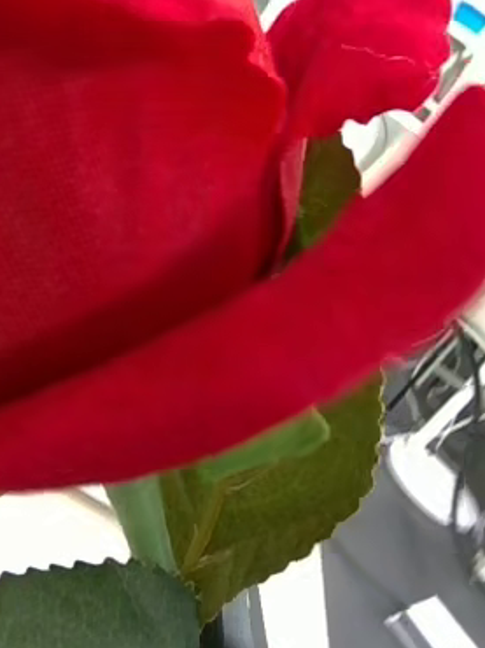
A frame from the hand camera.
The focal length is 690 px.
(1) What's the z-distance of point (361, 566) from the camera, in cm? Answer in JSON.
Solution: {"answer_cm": 232.8}
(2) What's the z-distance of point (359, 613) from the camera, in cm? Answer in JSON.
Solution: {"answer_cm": 212.5}
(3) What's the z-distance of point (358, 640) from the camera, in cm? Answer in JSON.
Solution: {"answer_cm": 202.8}
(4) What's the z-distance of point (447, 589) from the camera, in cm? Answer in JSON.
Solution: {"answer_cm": 253.1}
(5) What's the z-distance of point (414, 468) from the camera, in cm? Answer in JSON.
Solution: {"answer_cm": 303.1}
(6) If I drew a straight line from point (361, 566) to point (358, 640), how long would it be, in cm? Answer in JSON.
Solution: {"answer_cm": 32.1}
